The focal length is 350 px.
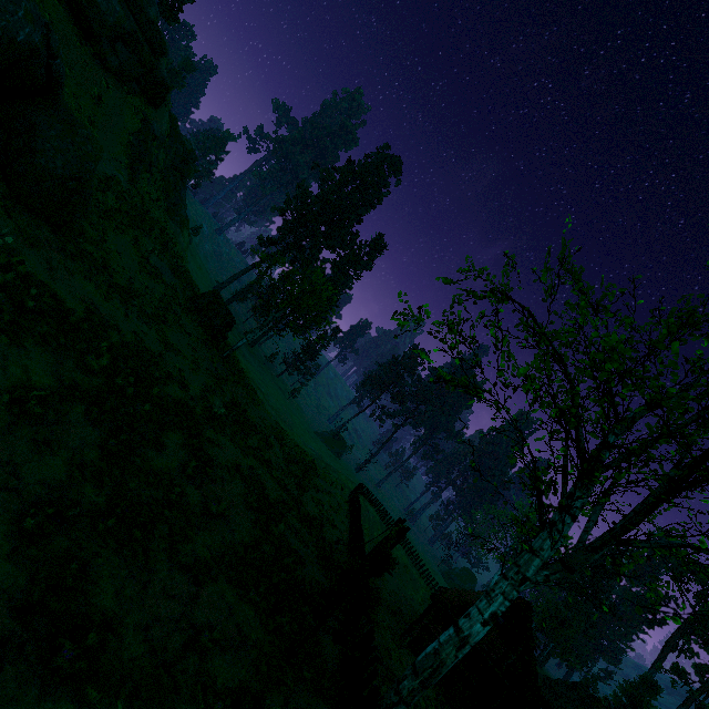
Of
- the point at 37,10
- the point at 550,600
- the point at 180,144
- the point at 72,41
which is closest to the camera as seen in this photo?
the point at 37,10

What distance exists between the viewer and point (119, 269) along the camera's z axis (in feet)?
58.4

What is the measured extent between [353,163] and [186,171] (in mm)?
37106

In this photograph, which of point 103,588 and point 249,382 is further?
point 249,382

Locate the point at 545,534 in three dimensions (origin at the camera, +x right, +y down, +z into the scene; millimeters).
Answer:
(5214, 4911, 9672)

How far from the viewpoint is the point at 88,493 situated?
7.96 m

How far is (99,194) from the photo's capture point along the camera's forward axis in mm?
18344

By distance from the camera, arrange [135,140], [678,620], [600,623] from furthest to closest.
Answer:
[600,623], [135,140], [678,620]

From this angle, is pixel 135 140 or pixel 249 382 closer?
pixel 135 140

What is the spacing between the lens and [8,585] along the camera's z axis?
18.6 ft

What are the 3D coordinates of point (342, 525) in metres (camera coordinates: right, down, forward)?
(-0.88, 12.89, 26.69)

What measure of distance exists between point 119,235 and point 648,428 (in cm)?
2347

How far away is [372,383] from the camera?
255 feet

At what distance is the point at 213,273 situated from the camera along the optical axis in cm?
7988

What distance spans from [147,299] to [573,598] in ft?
237

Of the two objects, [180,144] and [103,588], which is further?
[180,144]

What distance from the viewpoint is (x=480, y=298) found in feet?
40.2

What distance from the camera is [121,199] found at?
67.3 feet

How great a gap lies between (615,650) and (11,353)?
363ft

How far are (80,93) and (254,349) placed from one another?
50.0 m

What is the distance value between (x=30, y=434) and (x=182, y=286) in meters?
19.5

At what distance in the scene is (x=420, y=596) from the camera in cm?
4072

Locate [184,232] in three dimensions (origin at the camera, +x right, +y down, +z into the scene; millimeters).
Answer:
(-18123, -13046, 37781)
